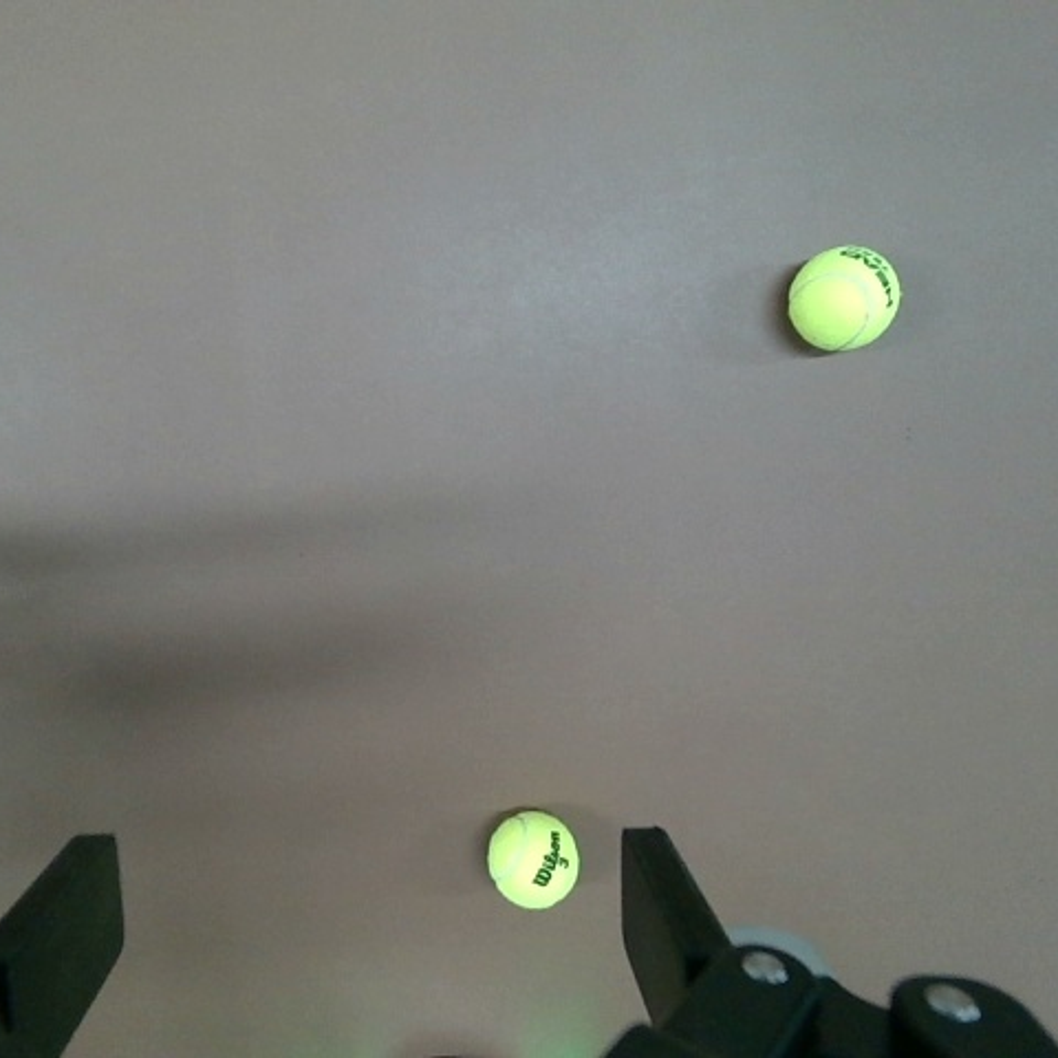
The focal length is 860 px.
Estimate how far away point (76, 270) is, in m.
0.608
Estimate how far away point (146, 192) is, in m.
0.596
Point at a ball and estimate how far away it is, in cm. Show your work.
Location: (847, 292)
Opposite edges: (845, 247), (845, 349)
Size in the image = 349 - 247 = 102 px
Physical size ≈ 6.4 cm
Depth = focal length · physical size / size in the image = 860 · 6.4 / 102 = 54.0 cm
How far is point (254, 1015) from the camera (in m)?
0.717
